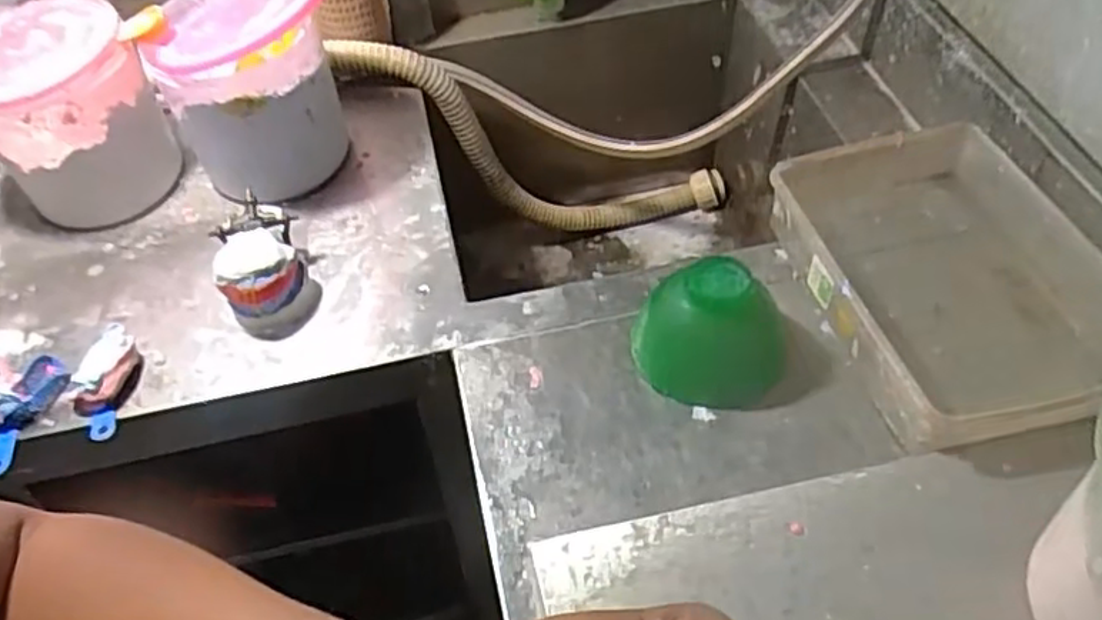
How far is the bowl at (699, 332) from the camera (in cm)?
65.2
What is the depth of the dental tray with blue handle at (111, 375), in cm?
69.4
